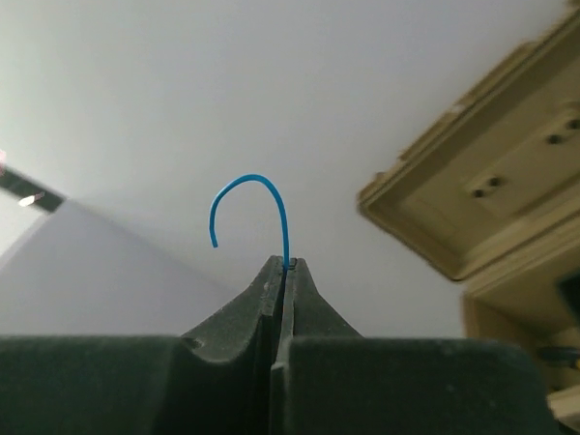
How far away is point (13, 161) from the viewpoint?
3.160 feet

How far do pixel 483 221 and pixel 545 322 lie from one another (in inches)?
7.87

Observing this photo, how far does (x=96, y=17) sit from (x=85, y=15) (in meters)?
0.018

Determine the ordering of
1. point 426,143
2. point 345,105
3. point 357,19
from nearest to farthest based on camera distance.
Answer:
point 357,19, point 426,143, point 345,105

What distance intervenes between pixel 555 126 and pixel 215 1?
1.551 ft

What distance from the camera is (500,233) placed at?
659mm

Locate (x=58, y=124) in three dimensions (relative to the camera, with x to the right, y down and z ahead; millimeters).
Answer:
(-457, -184, 835)

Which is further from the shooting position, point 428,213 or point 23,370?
point 428,213

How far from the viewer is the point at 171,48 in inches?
25.14

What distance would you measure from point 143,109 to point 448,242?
22.64 inches

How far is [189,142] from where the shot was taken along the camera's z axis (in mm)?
760

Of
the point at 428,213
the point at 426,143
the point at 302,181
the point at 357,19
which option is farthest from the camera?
the point at 302,181

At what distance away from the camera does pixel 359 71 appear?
1.858 ft

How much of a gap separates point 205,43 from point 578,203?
0.577 m

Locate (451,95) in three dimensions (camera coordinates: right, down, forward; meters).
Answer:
(0.216, -0.163, 0.547)

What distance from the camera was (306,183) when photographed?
2.439ft

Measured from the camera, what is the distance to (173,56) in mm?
646

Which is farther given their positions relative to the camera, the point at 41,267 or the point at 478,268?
the point at 41,267

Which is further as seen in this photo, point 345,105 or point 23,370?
point 345,105

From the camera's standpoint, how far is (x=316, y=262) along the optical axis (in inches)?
34.93

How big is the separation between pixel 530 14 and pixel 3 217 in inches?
48.34

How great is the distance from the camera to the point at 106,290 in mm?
951

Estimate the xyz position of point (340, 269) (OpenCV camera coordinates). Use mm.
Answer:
(107, 108, 879)
